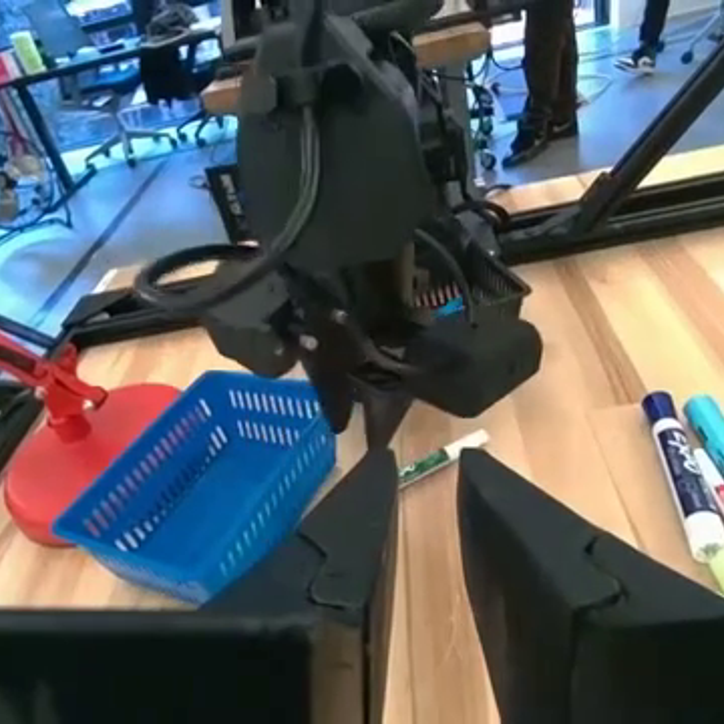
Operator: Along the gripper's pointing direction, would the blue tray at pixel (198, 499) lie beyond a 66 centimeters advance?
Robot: No
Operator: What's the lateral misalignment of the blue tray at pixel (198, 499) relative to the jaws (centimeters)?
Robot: 12.6 to the left
